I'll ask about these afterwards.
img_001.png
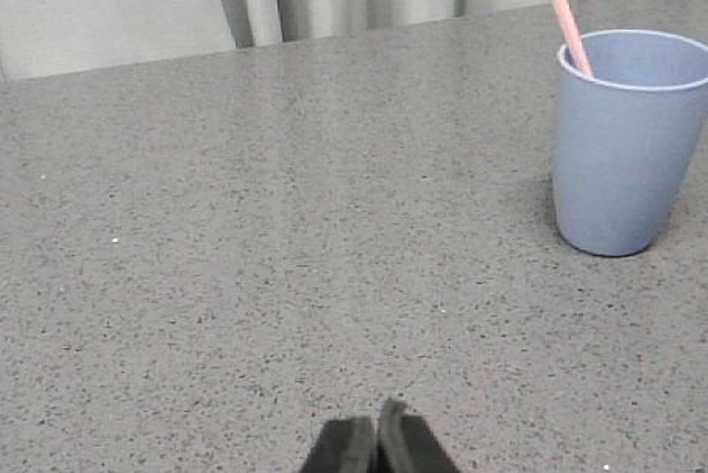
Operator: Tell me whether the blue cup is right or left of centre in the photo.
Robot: Right
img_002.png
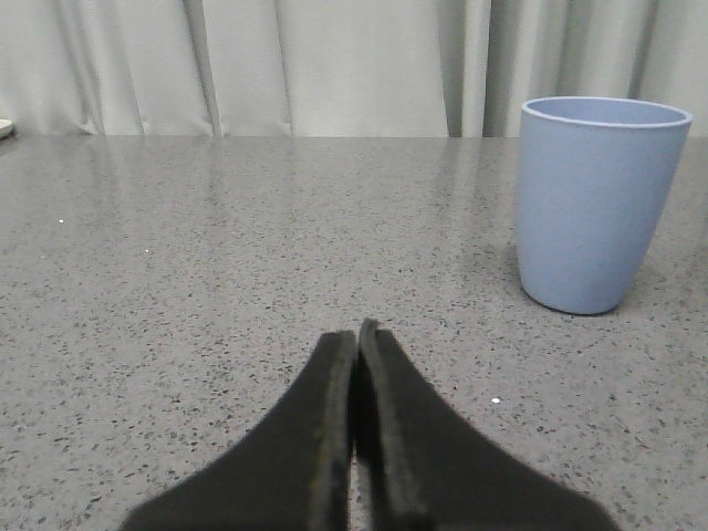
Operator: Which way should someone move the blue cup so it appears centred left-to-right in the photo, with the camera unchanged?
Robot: Left
